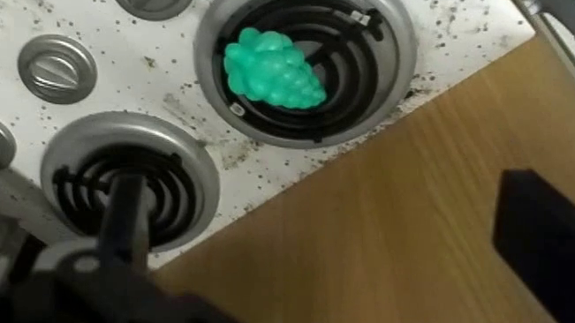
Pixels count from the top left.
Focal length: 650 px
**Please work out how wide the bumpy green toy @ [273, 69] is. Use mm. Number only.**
55

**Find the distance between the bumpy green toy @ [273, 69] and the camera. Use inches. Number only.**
13.5

